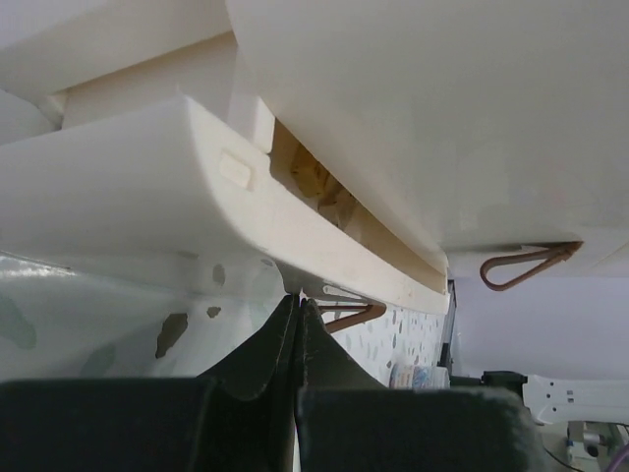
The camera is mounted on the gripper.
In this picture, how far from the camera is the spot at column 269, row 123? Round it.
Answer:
Looks like 7 cm.
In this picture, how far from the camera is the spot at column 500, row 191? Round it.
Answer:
Looks like 10 cm.
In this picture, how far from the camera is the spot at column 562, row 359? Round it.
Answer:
Looks like 85 cm.
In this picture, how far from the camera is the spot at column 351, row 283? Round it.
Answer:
Looks like 11 cm.
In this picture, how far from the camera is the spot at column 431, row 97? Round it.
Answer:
Looks like 7 cm.
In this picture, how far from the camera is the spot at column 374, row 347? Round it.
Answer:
Looks like 36 cm.
